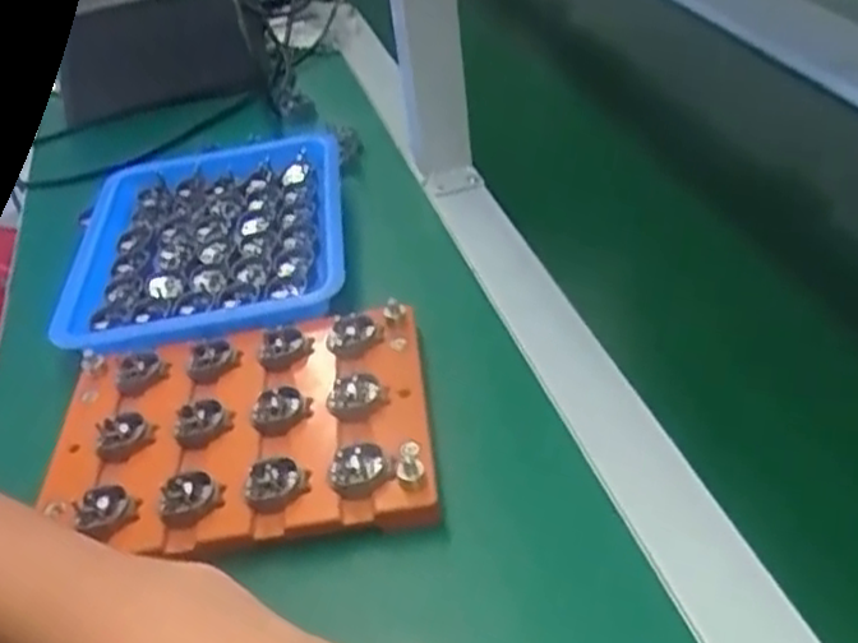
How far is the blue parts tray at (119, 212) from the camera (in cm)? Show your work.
Edge pixels: (51, 315), (344, 263)
Physical span ≈ 19.9 cm
Apparent span = sqrt((344 - 51)^2 + (315 - 263)^2) = 298 px
Focal length ≈ 890 px
Depth = focal length * physical span / apparent span = 890 * 19.9 / 298 = 59.4 cm
